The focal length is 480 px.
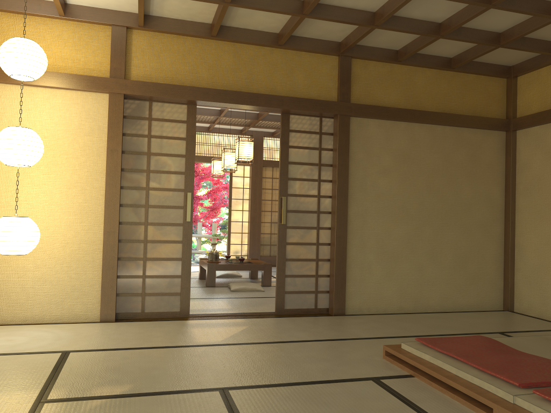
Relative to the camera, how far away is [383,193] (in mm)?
5503

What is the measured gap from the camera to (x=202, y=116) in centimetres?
910

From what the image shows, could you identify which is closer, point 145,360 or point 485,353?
point 485,353

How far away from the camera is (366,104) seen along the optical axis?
17.9ft

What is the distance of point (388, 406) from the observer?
2670mm

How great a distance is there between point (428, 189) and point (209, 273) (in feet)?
11.1

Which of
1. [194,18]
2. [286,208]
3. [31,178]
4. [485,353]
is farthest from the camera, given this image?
[286,208]

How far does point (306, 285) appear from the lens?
17.6 ft

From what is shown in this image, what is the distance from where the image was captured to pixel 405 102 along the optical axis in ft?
18.4

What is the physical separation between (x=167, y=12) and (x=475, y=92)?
3752 millimetres

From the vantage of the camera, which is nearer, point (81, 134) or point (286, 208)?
point (81, 134)

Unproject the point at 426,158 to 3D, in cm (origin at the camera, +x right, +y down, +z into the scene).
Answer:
(180, -57, 567)

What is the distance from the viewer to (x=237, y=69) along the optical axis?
5.06 metres

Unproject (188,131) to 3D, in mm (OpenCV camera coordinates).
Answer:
(-914, -790, 5021)

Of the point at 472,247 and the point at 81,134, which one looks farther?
the point at 472,247

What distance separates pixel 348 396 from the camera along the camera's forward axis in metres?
2.81

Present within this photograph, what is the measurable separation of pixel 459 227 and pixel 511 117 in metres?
1.52

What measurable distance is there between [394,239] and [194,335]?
2605mm

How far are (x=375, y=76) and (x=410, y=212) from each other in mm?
1636

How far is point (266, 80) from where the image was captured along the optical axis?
5.14 meters

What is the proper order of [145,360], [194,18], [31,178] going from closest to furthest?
[145,360], [31,178], [194,18]

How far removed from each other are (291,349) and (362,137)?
268cm

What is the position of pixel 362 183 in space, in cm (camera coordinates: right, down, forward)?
(100, -27, 543)
